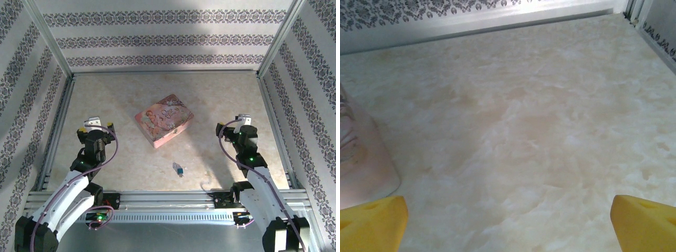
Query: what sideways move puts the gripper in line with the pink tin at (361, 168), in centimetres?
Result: 15.1 cm to the left
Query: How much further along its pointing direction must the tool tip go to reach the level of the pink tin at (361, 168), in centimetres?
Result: 10.4 cm
